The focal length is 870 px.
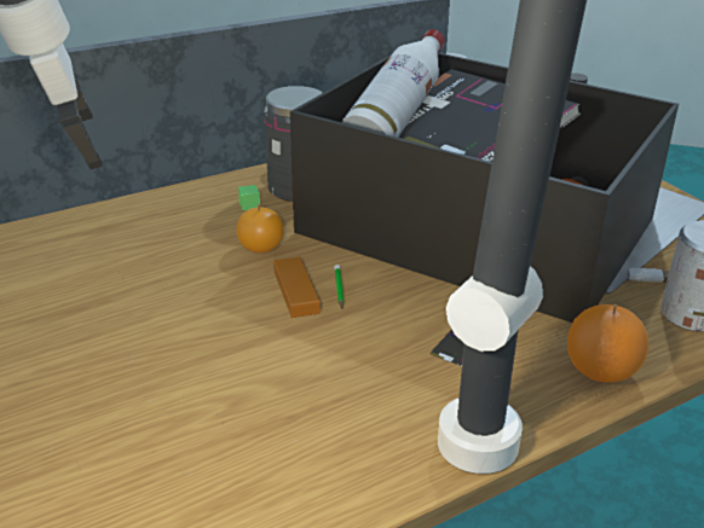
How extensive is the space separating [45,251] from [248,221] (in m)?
0.261

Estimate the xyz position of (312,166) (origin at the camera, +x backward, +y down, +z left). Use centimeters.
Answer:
(-108.9, -12.1, 4.8)

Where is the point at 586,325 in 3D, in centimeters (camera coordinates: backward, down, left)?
(-87.8, 6.3, -23.9)

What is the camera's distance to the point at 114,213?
3.947 feet

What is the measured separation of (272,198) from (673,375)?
600 mm

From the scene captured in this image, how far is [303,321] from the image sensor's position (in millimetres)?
994

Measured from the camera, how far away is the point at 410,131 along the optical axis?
1.114m

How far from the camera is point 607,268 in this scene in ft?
3.312

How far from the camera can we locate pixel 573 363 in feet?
2.943

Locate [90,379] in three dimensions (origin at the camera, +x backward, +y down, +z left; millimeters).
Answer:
(-906, 119, 268)

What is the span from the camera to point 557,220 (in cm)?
94.0

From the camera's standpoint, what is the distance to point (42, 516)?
2.471 ft

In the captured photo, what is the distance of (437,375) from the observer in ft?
3.000

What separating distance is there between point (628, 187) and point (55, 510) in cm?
67.7

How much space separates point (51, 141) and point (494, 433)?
93.7cm

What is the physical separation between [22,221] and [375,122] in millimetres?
493

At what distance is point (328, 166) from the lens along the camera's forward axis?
107.5 centimetres
